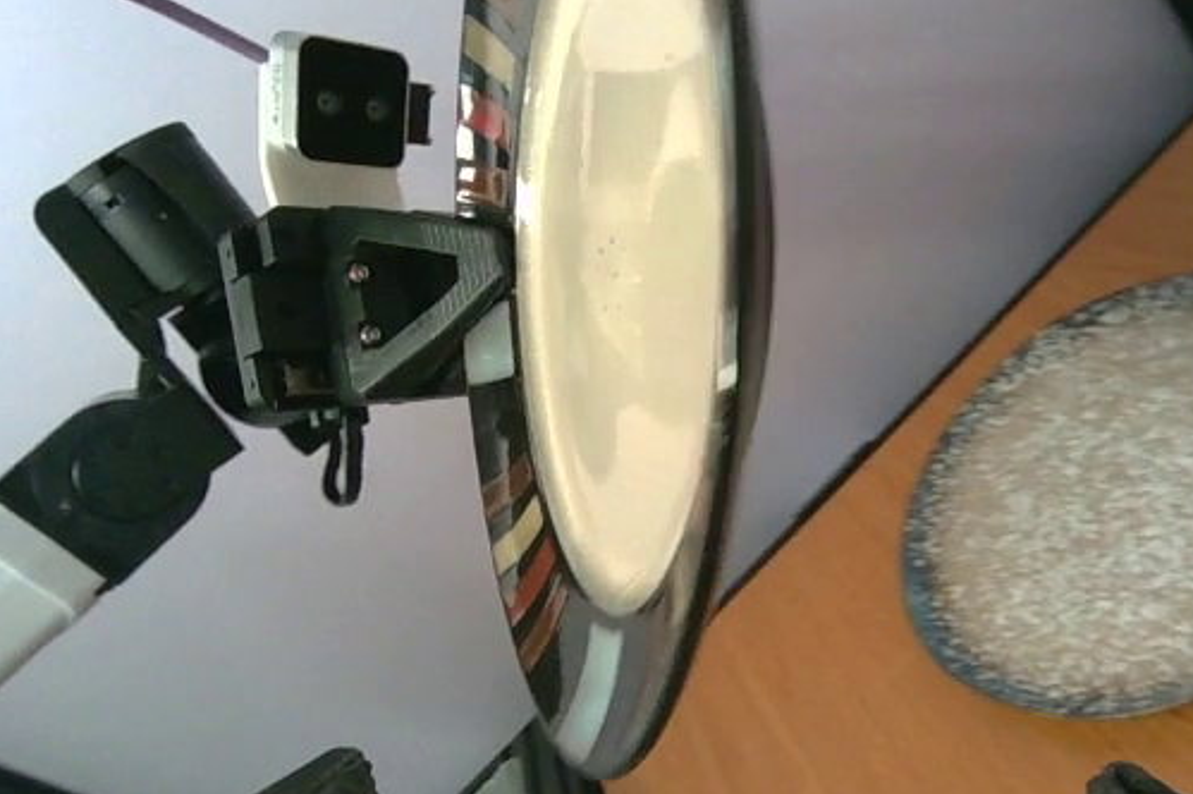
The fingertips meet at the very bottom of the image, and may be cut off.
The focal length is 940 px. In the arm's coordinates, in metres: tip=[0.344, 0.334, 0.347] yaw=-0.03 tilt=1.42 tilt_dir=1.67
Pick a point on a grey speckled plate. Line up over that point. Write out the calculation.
Grey speckled plate: pixel (1177, 484)
Spot straight below the gripper: below the picture
Offset right in the picture ≈ 0.027 m
Offset up in the picture ≈ 0.313 m
Picture right, in the arm's axes = (cos(yaw), sin(yaw)) = (cos(-0.03), sin(-0.03)) = (1.000, -0.030)
Picture up, in the arm's axes = (-sin(yaw), cos(yaw)) = (0.030, 1.000)
Move = offset right * picture right + offset up * picture up = 0.027 * (1.000, -0.030) + 0.313 * (0.030, 1.000) = (0.036, 0.312) m
Target = tip + move = (0.344, 0.334) + (0.036, 0.312) = (0.380, 0.646) m
Distance to move = sqrt(0.036^2 + 0.312^2) = 0.314 m
Lined up before the move (within 0.02 m)? 0.314 >= 0.02, so no
